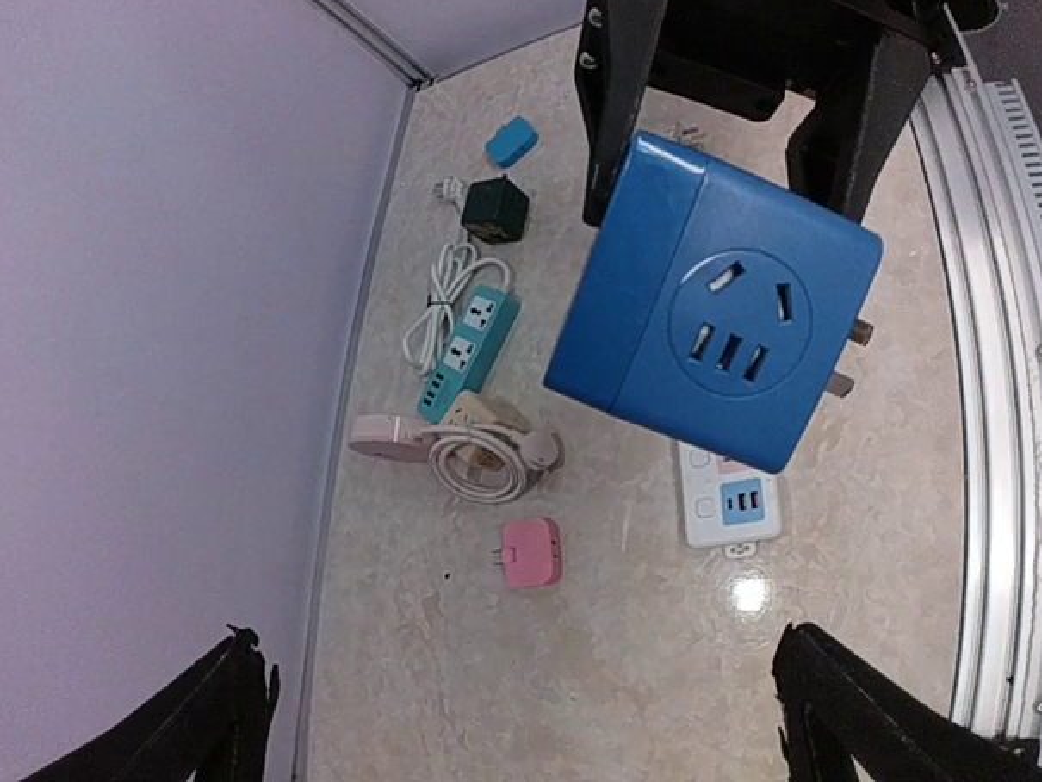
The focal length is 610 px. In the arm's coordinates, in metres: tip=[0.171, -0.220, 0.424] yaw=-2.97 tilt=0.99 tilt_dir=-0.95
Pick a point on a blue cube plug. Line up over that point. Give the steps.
Blue cube plug: at (725, 286)
Where the gripper would land: (810, 598)
Gap right in the picture ≈ 0.039 m, after correcting for the viewing angle (in raw pixels, the point is left of the landing spot)
Gap up in the picture ≈ 0.070 m
Picture right, in the arm's axes = (cos(yaw), sin(yaw)) = (cos(-2.97), sin(-2.97)) = (-0.985, -0.171)
Picture up, in the arm's axes = (-sin(yaw), cos(yaw)) = (0.171, -0.985)
Move = gap right × picture right + gap up × picture up = 0.039 × (-0.985, -0.171) + 0.070 × (0.171, -0.985) = (-0.026, -0.076) m
New position = tip + move = (0.171, -0.220) + (-0.026, -0.076) = (0.145, -0.296) m
Distance to move = √((-0.026)² + (-0.076)²) = 0.080 m
Lined up to begin with (within 0.02 m)? 0.080 ≥ 0.02, so no
